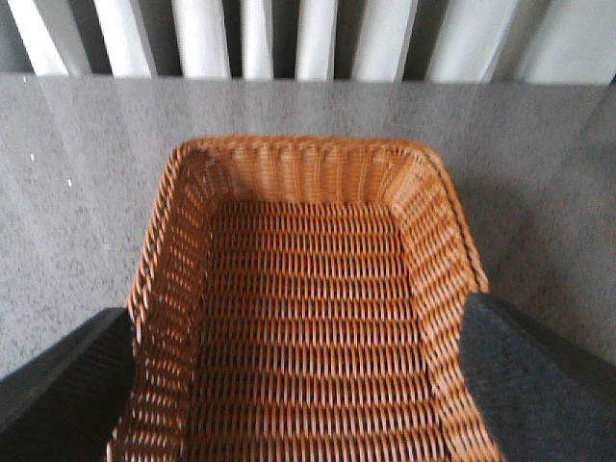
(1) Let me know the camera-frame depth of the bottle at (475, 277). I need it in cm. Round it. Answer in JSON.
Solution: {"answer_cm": null}
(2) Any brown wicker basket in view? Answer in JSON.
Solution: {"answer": true}
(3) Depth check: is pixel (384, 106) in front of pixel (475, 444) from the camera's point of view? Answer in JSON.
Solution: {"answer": false}
